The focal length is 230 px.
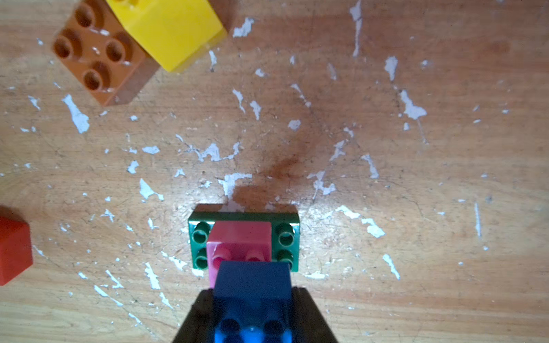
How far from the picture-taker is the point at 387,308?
15.9 cm

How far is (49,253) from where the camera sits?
5.74 inches

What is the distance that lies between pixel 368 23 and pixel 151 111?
11.5 cm

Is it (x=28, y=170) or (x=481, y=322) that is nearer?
(x=28, y=170)

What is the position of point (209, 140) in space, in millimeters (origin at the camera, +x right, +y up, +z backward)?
(-37, 16, -125)

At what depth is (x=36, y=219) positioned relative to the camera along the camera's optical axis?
138 mm

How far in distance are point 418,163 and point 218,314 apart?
0.12 metres

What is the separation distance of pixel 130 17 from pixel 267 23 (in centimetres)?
5.9

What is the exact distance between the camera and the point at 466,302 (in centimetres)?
15.7

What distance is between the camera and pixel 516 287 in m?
0.15

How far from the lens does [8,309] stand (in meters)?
0.16

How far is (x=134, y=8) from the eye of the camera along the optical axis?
0.08 m

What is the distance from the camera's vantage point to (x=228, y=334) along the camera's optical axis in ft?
0.27

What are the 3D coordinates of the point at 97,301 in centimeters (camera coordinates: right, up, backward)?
(-13.0, -8.9, -15.7)

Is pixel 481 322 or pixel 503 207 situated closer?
pixel 503 207

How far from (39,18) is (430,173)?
217mm

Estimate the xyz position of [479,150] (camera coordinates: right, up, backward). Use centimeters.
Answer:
(10.4, 1.0, -12.9)

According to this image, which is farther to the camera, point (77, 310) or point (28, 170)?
point (77, 310)

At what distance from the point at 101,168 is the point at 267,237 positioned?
0.347 ft

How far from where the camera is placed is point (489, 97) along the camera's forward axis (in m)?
0.12

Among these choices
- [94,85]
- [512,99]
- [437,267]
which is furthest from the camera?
[437,267]

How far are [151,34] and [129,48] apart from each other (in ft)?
0.04

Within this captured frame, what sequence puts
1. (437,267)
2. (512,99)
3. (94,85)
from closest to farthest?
(94,85) < (512,99) < (437,267)
